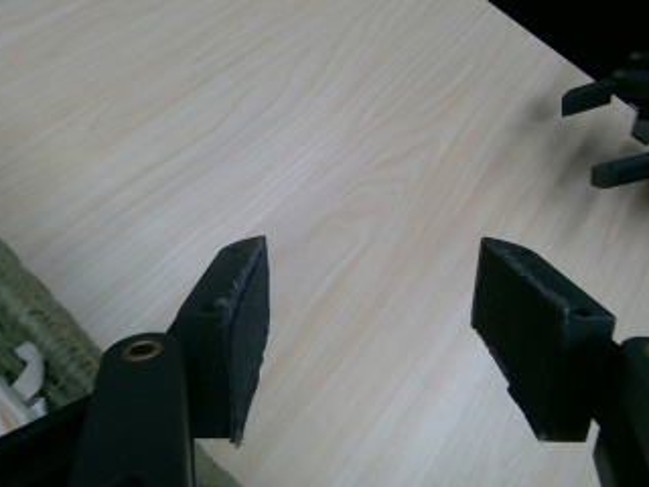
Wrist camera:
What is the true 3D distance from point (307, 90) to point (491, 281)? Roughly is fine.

31 cm.

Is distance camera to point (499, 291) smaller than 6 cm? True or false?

False.

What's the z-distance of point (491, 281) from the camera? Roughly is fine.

9 cm.

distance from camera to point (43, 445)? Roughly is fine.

6 cm.

